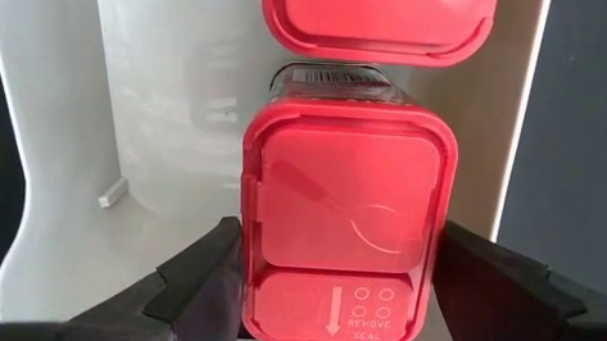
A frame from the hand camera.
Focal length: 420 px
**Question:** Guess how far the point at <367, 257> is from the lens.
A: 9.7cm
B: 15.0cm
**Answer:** A

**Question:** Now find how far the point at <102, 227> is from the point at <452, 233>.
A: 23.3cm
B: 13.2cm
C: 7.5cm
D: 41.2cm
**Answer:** B

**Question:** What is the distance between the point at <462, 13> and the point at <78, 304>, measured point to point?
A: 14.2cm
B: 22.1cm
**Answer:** A

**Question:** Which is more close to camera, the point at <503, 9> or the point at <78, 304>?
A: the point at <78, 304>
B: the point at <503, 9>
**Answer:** B

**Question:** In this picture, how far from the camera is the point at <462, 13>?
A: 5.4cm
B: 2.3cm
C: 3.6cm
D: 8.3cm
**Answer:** D

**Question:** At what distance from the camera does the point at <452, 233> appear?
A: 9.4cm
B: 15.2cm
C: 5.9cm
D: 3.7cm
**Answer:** A

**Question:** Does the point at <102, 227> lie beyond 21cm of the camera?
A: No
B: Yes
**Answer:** A

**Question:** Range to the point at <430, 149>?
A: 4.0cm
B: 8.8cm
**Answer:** B

